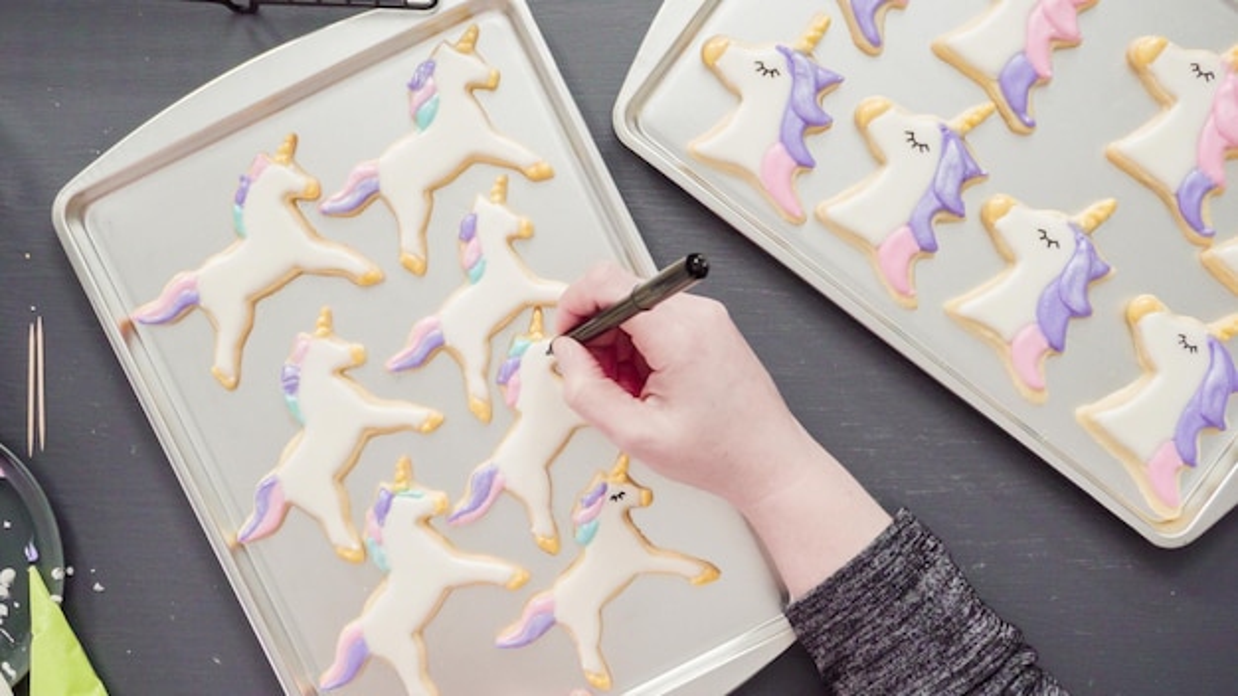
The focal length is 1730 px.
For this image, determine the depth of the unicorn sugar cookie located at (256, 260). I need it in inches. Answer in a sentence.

The camera is separated from the unicorn sugar cookie located at (256, 260) by 32 in.

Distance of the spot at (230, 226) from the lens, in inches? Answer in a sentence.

By my estimate, the spot at (230, 226) is 32 in from the camera.

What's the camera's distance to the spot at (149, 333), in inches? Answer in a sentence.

The photo places the spot at (149, 333) at a depth of 32 in.

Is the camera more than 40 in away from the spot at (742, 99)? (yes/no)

no

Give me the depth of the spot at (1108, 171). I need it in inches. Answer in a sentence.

The estimated depth of the spot at (1108, 171) from the camera is 33 in.

